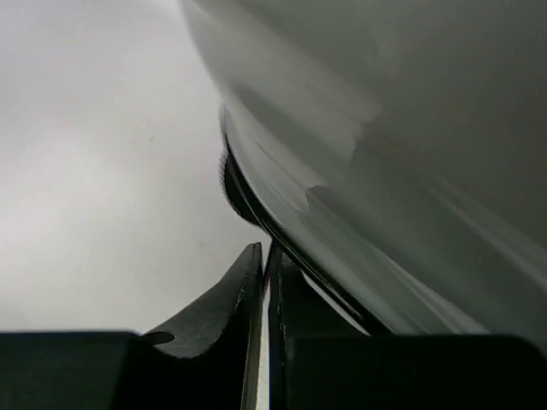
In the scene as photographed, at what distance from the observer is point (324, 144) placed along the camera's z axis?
0.262 metres

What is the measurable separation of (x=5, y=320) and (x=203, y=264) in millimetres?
139

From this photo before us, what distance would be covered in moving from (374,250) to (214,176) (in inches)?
4.20

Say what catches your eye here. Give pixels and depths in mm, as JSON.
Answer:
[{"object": "shell", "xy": [428, 92], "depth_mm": 253}]

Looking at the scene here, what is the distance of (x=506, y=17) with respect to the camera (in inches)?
9.97

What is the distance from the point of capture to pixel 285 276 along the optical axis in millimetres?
111

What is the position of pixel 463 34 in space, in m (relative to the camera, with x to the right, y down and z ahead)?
(0.113, -0.102, 0.257)

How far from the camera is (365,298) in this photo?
234mm

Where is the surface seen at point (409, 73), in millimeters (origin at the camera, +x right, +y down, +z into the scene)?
(81, -78, 260)

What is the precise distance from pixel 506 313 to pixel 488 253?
3.0 cm

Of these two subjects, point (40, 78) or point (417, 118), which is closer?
point (417, 118)

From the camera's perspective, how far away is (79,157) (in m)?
0.305

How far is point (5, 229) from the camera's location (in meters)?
0.304

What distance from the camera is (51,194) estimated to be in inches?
11.91

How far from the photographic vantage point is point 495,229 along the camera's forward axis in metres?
0.222

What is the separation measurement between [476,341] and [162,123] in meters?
0.286
